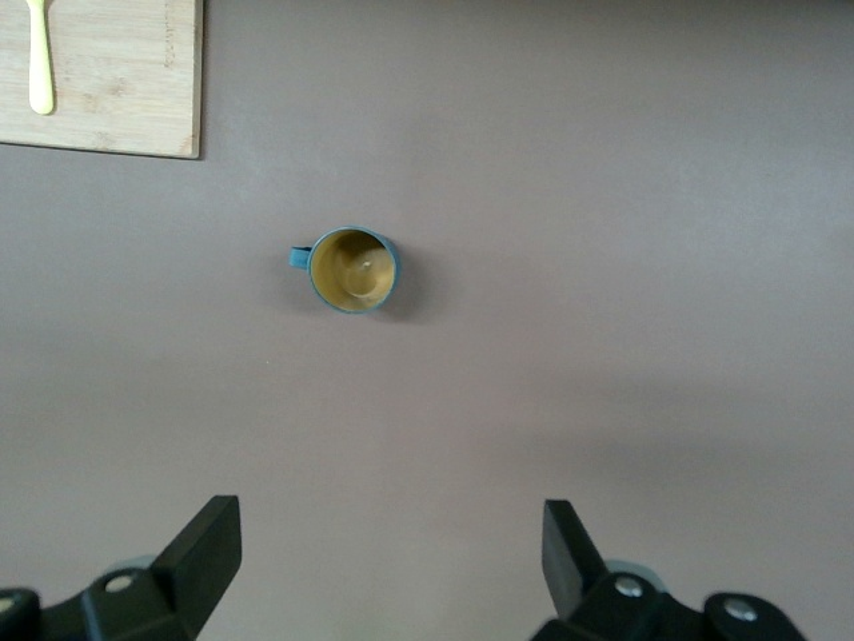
* **the cup at <351, 266> vert. offset from the gripper axis, wrist cam:** up by 2.9 in
* **the cup at <351, 266> horizontal side vs hand:** left
* **the cup at <351, 266> distance to camera:** 22.7 in
